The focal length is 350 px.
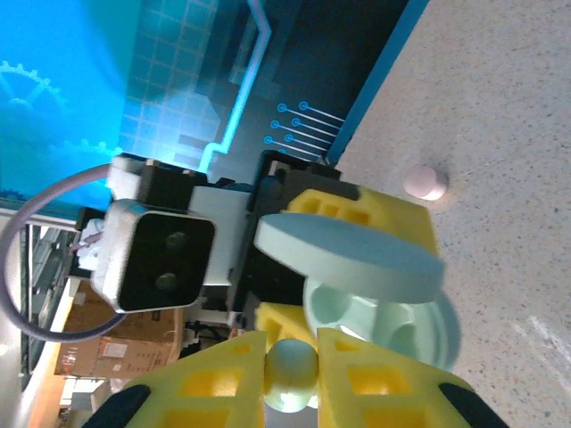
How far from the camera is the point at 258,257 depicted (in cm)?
17.4

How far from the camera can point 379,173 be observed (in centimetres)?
56.7

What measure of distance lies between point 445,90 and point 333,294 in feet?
1.45

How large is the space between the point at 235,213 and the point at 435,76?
17.27 inches

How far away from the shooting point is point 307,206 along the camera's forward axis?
0.15m

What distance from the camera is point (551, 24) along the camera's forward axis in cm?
35.6

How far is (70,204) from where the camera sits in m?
0.70

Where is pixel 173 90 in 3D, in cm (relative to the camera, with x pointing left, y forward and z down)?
(20.4, 62.7, -23.0)

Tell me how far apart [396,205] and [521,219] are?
0.29 meters

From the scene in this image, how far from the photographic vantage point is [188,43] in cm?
58.5

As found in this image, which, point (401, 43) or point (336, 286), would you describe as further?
point (401, 43)

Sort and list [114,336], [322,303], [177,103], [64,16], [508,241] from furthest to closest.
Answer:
[114,336], [177,103], [64,16], [508,241], [322,303]

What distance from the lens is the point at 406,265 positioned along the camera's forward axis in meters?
0.08

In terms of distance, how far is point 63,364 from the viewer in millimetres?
1792

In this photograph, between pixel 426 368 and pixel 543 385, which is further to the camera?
pixel 543 385

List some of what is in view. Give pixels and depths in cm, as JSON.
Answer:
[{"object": "wireless bluetooth earbuds", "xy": [292, 376], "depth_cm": 8.8}]

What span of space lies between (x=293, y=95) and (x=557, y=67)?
1.406 ft

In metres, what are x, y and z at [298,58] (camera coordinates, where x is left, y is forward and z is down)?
(-0.021, 0.635, -0.291)
